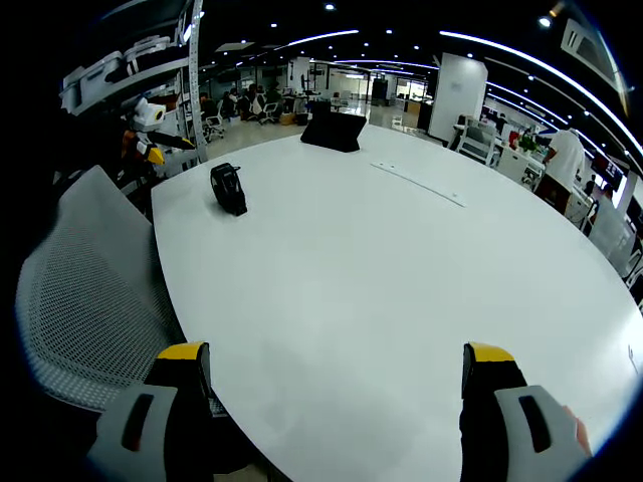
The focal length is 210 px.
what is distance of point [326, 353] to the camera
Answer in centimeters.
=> About 20.5 centimeters.
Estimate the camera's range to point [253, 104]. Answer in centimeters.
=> Around 443.1 centimeters.
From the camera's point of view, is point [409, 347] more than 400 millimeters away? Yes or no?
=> no
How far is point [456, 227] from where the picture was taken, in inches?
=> Looks like 15.1 inches.
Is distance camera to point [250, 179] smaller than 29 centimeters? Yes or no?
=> no
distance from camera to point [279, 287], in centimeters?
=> It's about 26.6 centimeters away.
